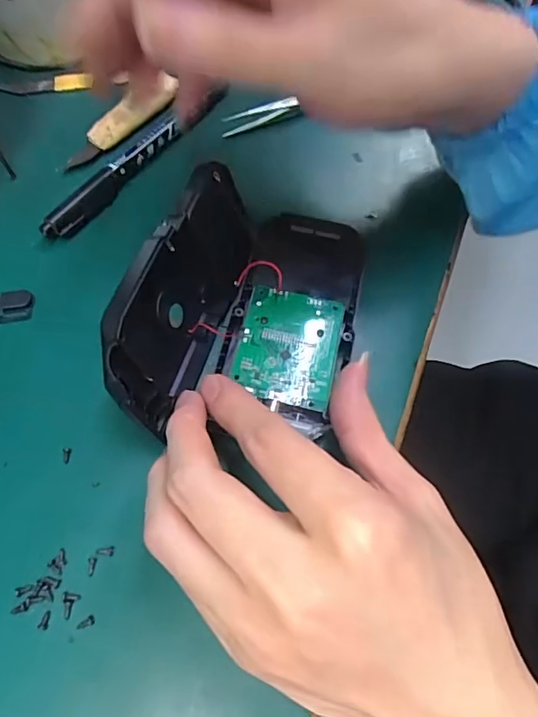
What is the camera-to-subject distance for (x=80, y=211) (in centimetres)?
26.3

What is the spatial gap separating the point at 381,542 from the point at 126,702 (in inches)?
4.59

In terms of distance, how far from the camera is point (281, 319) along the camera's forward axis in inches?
9.67

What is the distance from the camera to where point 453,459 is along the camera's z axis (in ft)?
1.269

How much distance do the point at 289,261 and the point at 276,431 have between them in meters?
0.111

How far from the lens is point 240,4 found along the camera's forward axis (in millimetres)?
186

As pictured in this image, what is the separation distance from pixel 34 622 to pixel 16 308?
138 millimetres

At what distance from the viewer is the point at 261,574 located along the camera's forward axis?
15.5cm

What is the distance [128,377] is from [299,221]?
0.125 metres

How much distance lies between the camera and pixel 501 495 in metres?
0.376

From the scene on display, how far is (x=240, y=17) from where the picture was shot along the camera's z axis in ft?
0.610

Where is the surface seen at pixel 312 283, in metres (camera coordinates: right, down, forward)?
(0.021, -0.036, 0.264)

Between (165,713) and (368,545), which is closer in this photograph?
(368,545)

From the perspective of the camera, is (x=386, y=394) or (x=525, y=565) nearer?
(x=386, y=394)

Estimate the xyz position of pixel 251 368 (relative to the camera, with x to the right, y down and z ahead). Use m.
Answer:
(-0.008, 0.005, 0.233)

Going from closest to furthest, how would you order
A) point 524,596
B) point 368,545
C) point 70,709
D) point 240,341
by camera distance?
point 368,545, point 70,709, point 240,341, point 524,596

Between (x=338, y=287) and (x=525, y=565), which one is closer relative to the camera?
(x=338, y=287)

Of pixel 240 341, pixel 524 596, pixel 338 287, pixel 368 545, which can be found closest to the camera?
pixel 368 545

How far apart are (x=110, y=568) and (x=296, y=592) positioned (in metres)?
0.088

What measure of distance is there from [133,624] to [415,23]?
237mm

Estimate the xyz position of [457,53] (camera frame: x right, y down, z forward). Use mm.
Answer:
(67, -108, 198)

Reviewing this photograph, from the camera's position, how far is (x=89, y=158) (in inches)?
11.08

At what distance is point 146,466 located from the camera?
220 millimetres
